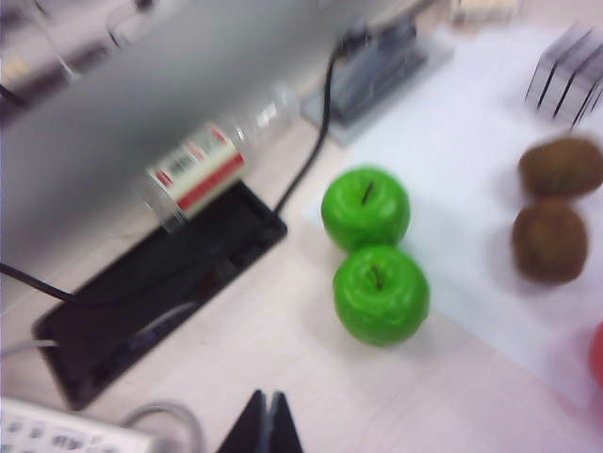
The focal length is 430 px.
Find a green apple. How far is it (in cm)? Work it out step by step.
Location: (382, 290)
Opposite edges: (365, 248), (396, 340)
Size in the image = sqrt((396 - 365)**2 + (340 - 248)**2) = 97 px
Physical size ~ 7.5 cm
Depth = focal length * physical size / size in the image = 430 * 7.5 / 97 = 33.2 cm
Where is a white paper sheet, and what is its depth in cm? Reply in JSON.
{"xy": [453, 141], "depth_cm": 46.2}
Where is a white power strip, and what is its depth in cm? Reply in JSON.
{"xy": [34, 428], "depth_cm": 35.3}
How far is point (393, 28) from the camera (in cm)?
47.6
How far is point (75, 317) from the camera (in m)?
0.43
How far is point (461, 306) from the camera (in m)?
0.38
